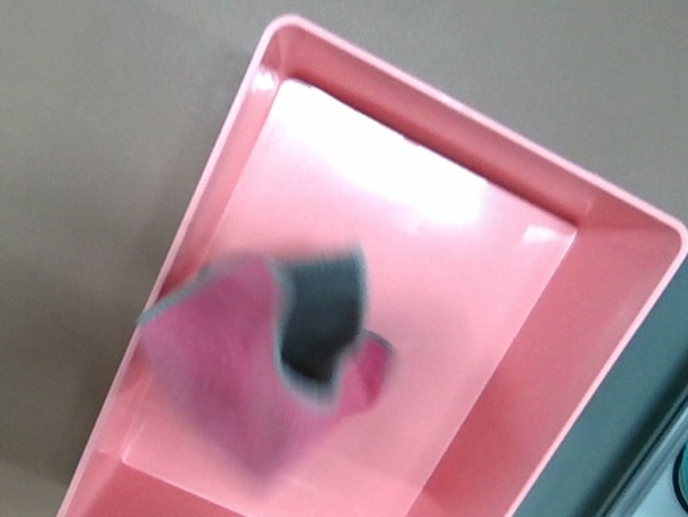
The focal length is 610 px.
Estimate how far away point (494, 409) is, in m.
0.41
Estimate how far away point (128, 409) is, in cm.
39.7
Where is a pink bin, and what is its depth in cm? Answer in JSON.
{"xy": [537, 373], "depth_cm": 37.8}
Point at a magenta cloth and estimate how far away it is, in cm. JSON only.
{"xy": [253, 355], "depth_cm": 30.8}
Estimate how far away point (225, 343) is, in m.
0.30
